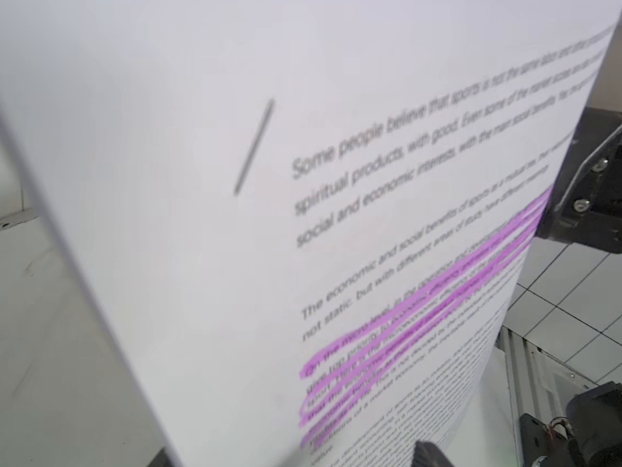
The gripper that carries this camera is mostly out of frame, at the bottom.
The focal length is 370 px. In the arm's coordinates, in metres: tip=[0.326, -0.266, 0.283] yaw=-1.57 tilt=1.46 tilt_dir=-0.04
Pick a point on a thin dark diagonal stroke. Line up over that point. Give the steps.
Thin dark diagonal stroke: at (254, 146)
Where the gripper would land: (291, 459)
Error right in the picture ≈ -0.030 m
Error up in the picture ≈ -0.003 m
Picture right, in the arm's axes = (cos(yaw), sin(yaw)) = (cos(-1.57), sin(-1.57)) = (0.001, -1.000)
Picture up, in the arm's axes = (-sin(yaw), cos(yaw)) = (1.000, 0.001)
Move = error right × picture right + error up × picture up = -0.030 × (0.001, -1.000) + (-0.003) × (1.000, 0.001) = (-0.003, 0.030) m
New position = tip + move = (0.326, -0.266) + (-0.003, 0.030) = (0.323, -0.236) m
Distance to move = √((-0.003)² + 0.030²) = 0.030 m
Already lined up (within 0.02 m)? 0.030 ≥ 0.02, so no
